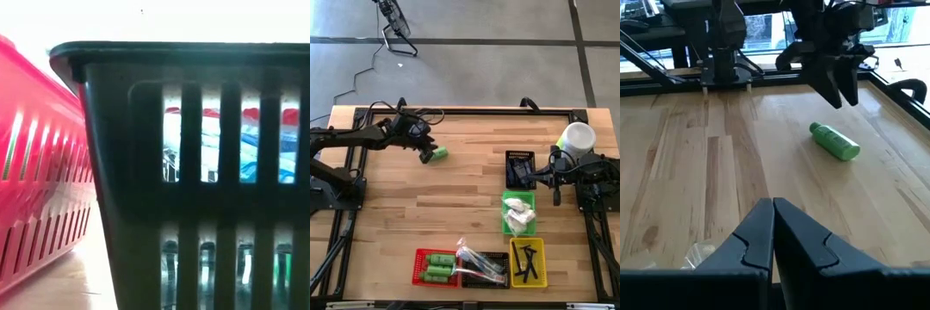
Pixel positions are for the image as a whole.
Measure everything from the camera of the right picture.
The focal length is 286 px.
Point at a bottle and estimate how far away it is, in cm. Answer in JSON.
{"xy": [834, 140], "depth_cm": 46.0}
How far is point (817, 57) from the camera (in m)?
0.41
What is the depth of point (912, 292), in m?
0.03
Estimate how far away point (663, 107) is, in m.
0.64
